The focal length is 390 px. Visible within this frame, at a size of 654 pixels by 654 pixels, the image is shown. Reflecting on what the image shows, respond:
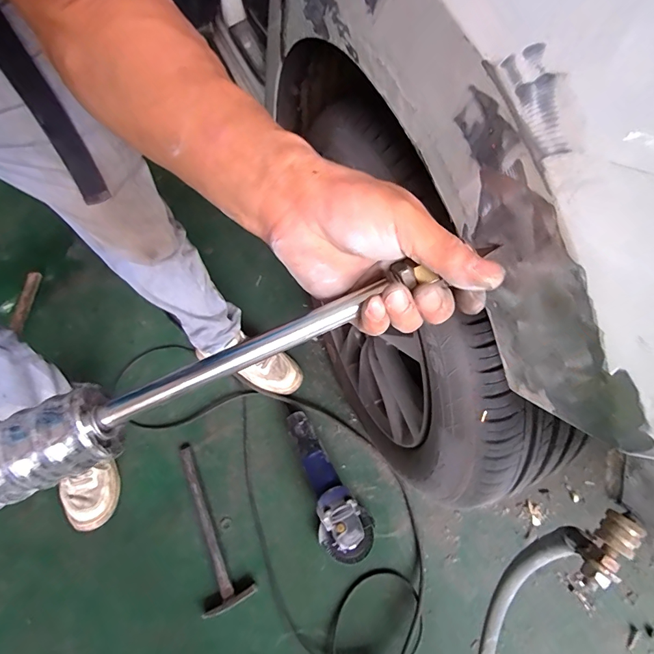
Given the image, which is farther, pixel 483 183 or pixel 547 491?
pixel 547 491

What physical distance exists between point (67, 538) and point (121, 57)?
34.48 inches

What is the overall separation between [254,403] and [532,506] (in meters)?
0.626

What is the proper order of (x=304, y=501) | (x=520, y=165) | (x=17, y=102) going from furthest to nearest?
(x=304, y=501), (x=17, y=102), (x=520, y=165)

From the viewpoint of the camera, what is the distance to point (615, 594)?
2.411 feet

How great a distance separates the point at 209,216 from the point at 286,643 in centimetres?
97.3

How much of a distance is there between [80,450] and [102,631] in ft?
2.387

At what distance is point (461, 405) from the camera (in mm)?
401

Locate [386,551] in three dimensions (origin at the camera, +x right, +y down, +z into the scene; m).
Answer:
(0.115, 0.435, 0.761)

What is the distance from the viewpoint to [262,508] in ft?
2.637

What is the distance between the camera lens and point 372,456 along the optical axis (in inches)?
33.66

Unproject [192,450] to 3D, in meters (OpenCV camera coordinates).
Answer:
(-0.294, 0.271, 0.860)

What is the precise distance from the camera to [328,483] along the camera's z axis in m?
0.755

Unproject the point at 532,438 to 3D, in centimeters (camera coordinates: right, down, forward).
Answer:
(21.3, 11.5, 40.6)

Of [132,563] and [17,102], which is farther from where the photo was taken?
[132,563]

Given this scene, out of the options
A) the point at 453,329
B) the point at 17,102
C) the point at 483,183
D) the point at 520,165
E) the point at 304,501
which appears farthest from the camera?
the point at 304,501

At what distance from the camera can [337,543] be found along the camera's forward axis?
0.727 metres

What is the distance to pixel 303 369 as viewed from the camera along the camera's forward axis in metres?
0.960

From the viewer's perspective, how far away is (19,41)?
0.397 metres

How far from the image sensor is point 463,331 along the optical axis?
368 millimetres

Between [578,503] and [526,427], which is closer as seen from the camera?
[526,427]

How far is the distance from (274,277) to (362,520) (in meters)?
0.652

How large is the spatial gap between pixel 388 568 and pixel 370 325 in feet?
2.288
